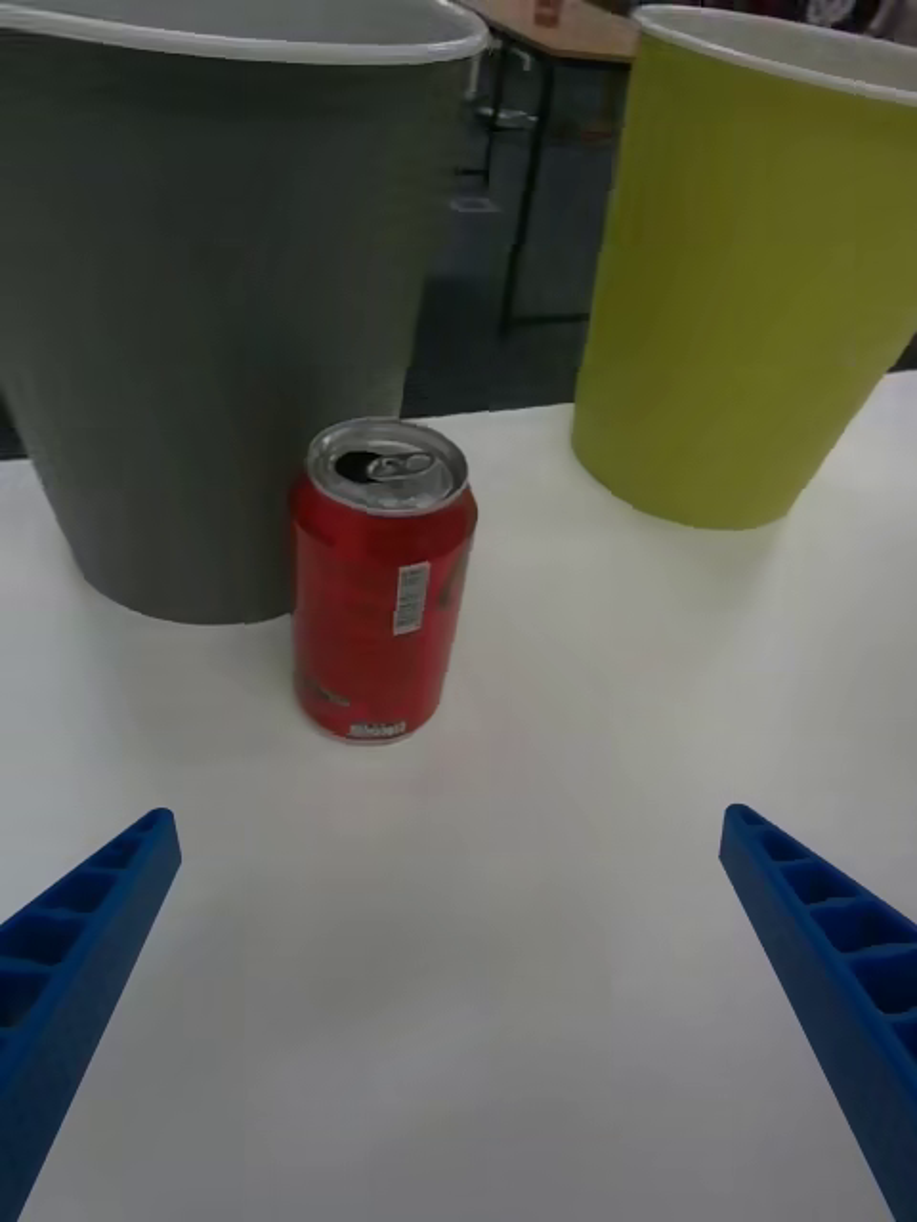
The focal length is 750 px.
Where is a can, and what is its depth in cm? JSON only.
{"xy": [381, 537], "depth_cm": 23.5}
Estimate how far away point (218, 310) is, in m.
0.237
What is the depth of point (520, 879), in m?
0.281
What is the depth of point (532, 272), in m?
2.505
